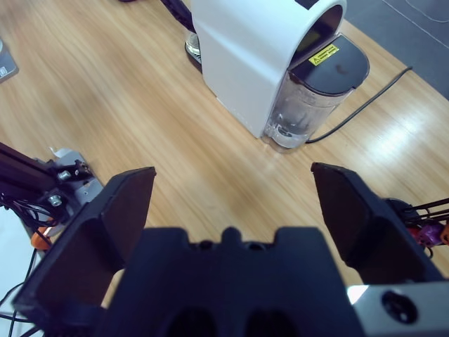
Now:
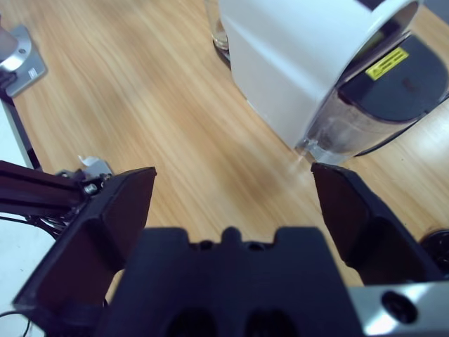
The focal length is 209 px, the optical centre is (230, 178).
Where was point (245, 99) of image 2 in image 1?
[215, 97]
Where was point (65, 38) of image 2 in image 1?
[38, 41]
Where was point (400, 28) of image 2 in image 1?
[332, 31]
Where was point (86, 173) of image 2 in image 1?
[57, 163]
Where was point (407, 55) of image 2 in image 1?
[337, 49]
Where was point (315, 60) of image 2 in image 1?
[270, 50]
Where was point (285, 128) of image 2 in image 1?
[251, 117]
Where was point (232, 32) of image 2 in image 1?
[203, 34]
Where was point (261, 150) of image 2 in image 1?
[231, 140]
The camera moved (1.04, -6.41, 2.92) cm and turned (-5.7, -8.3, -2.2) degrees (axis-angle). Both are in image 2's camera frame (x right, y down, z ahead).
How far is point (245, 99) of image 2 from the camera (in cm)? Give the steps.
Match in image 1: (215, 97)
Lens distortion: small
Corrected for the turn = (215, 97) rotated by (5.7, 8.3, 2.2) degrees = (249, 72)
Parallax in y = 72 - 99 = -27 px
Pixels from centre = 72 - 178 = -106 px
Depth = (focal length * move down - pixels from centre * move ahead) / parallax = (209 * (-6.41) - (-106) * 2.92) / (-27) = (-1339.69 - (-309.52)) / (-27) = -1030.17 / (-27) = 38.2 cm
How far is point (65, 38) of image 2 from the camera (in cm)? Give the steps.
Match in image 1: (38, 41)
Lens distortion: too large to triangulate
Depth by eye: about 45.4 cm
